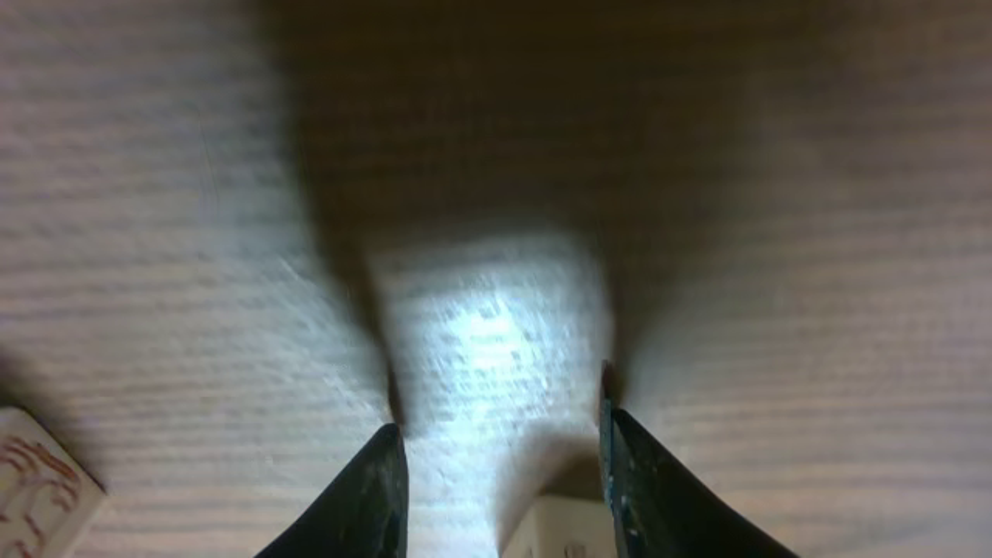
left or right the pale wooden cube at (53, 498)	left
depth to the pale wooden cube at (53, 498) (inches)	3.8
